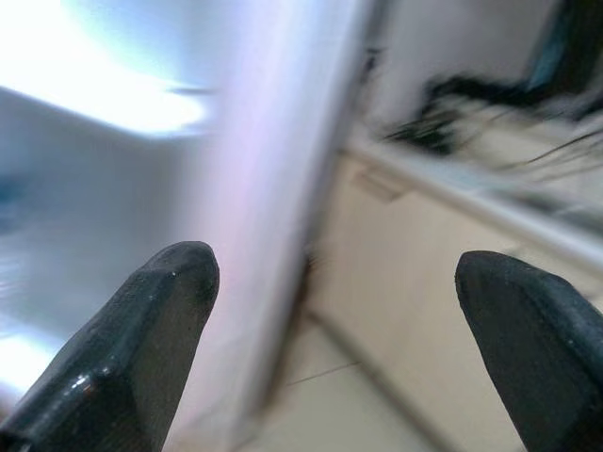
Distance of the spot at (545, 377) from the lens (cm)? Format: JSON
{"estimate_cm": 6.6}
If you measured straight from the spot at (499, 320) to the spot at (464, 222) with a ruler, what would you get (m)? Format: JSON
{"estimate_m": 0.856}
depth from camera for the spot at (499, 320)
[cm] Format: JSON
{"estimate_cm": 8.1}
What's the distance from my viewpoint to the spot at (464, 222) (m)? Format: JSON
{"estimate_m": 0.872}
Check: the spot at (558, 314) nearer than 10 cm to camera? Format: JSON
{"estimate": true}
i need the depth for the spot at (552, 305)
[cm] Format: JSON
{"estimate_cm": 6.7}
